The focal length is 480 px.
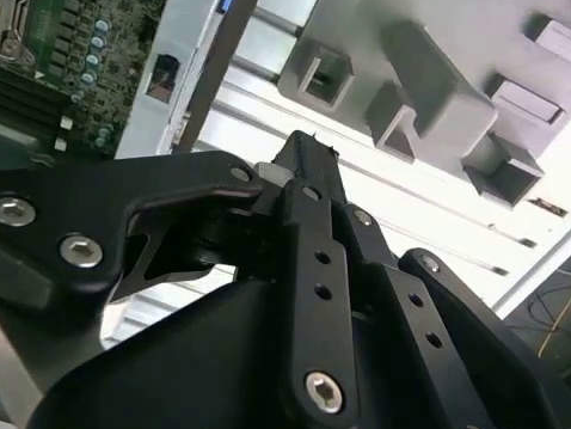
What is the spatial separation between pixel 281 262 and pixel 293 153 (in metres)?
0.064

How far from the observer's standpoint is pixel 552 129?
0.369 metres

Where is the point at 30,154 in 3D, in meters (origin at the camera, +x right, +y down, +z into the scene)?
(-0.198, -0.046, 0.359)

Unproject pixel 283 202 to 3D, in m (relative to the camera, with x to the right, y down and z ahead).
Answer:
(0.000, -0.003, 0.118)

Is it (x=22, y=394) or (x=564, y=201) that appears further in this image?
(x=564, y=201)

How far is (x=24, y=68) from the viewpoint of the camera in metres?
0.335

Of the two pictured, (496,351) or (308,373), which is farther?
(496,351)

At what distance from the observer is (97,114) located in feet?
1.164

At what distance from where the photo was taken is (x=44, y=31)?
1.046ft

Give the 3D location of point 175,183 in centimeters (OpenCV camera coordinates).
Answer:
(-2.4, -0.7, 10.0)

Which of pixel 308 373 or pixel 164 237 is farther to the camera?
pixel 164 237

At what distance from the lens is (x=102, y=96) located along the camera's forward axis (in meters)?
0.347

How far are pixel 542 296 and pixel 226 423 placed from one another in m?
1.755

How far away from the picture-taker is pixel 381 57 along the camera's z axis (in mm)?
340

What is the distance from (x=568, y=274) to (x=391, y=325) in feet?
5.499

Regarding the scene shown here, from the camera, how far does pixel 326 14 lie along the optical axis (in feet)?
1.062

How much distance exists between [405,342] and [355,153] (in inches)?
12.57

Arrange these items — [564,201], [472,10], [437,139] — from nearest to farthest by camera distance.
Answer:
1. [437,139]
2. [472,10]
3. [564,201]

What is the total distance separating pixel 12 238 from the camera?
2.73 inches

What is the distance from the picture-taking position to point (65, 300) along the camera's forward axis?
0.226 ft

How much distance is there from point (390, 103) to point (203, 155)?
0.253 meters

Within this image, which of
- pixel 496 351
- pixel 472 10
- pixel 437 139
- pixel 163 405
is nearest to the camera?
pixel 163 405

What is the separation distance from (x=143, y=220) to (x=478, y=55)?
0.316m
